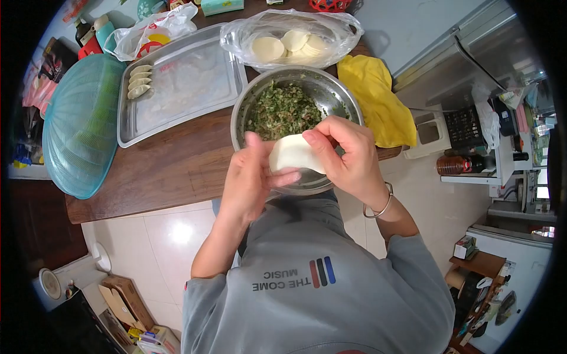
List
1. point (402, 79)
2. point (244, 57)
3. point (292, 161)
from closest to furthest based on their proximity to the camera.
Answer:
point (292, 161) → point (244, 57) → point (402, 79)

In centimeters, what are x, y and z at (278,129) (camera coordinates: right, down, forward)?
(-1.3, -7.4, 32.8)

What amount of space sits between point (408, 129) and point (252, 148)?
372 mm

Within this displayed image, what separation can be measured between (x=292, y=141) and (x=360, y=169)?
84mm

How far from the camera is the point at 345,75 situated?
36.0 cm

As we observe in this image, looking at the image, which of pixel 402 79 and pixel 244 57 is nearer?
pixel 244 57

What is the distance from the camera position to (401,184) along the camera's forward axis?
119.9 cm

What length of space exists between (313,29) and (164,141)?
0.415 metres

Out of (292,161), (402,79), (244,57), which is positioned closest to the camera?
(292,161)

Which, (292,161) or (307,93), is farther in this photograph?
(307,93)

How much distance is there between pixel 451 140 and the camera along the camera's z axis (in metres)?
0.702

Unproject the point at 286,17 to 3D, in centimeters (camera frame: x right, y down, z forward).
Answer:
(0.2, -31.9, 27.9)

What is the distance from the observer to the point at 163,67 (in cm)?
40.7

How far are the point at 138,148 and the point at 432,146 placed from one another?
1440 millimetres

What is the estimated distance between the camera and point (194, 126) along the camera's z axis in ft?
1.143

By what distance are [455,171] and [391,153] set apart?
1363mm

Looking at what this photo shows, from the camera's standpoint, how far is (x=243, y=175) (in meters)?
0.210

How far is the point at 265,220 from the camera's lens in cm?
45.9

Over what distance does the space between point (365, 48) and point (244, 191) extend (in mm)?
501

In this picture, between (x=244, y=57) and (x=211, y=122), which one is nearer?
(x=244, y=57)

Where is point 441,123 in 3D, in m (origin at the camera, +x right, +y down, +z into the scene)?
(0.945, -0.283, 0.771)

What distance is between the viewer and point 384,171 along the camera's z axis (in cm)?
120.2

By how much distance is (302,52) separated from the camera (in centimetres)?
33.9
